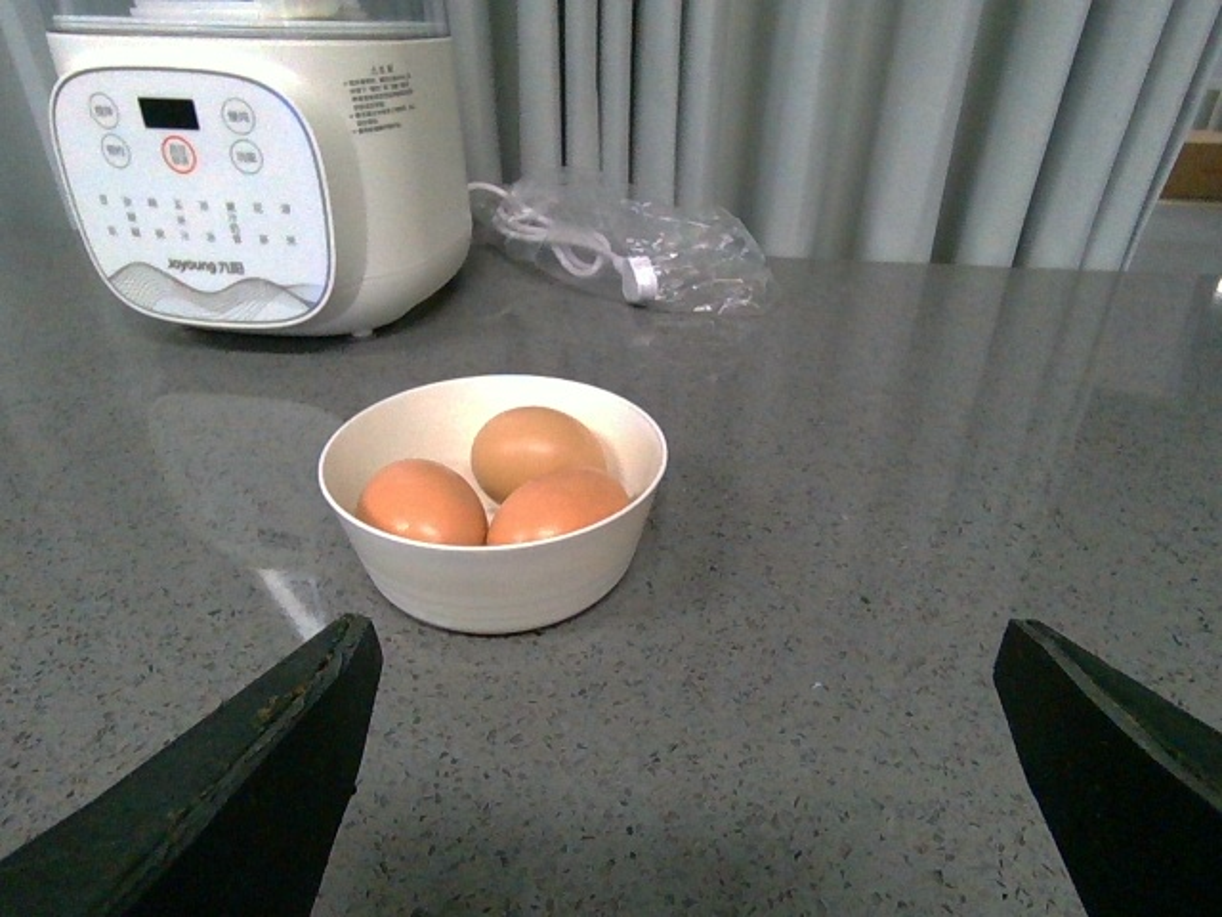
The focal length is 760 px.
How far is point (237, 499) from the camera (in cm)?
32.0
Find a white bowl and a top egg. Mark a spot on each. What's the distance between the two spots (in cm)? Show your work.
White bowl: pixel (516, 587), depth ≈ 23.0 cm
Top egg: pixel (527, 444), depth ≈ 28.1 cm
Gap across the image ≈ 4.5 cm
Depth gap = 28.1 - 23.0 = 5.1 cm
Total distance = √(gap across the image² + depth gap²) = √(4.5² + 5.1²) = 6.8 cm
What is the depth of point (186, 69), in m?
0.363
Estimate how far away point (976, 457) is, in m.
0.362
